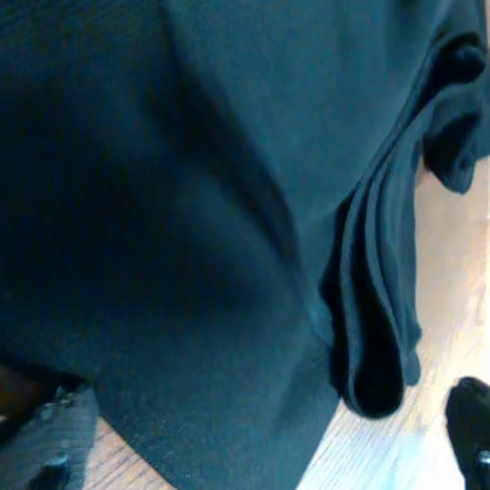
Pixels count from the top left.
If the gripper were to line up with the black cloth at (x=124, y=169), would it shift left or right?
=> left
